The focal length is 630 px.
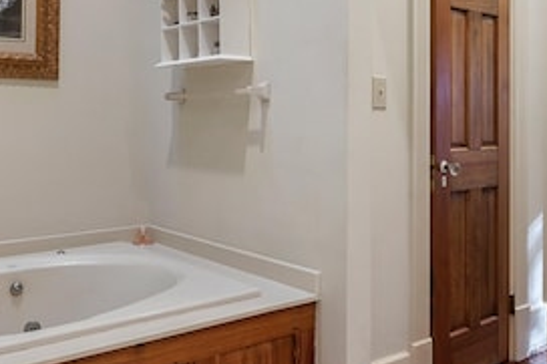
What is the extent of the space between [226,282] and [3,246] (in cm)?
107

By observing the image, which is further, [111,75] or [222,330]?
[111,75]

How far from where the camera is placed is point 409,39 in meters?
2.50

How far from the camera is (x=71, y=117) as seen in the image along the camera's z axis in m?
2.90

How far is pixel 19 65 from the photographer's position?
2.68m

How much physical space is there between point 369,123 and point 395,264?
65 centimetres

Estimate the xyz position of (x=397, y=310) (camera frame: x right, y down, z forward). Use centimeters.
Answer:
(48, 49, 258)

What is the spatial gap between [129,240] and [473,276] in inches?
63.1

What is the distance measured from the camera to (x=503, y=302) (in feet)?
9.93

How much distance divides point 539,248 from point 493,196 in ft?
1.53

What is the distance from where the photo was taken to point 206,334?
80.2 inches

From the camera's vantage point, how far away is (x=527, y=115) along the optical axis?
309cm

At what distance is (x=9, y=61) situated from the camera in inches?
104

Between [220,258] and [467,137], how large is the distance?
1173 mm

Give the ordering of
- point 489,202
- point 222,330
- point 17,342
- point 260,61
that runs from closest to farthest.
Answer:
1. point 17,342
2. point 222,330
3. point 260,61
4. point 489,202

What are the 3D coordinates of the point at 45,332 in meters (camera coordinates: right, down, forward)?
(-0.65, 0.42, 1.79)

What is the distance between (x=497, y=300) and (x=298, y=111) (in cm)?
139

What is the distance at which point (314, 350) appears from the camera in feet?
7.67

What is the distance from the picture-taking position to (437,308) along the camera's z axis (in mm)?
2690

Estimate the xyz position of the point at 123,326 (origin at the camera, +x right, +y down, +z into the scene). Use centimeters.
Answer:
(-46, 43, 192)

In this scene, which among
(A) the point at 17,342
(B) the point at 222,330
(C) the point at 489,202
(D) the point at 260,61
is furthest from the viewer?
(C) the point at 489,202

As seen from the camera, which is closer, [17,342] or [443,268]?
[17,342]

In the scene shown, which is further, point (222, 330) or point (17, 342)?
point (222, 330)
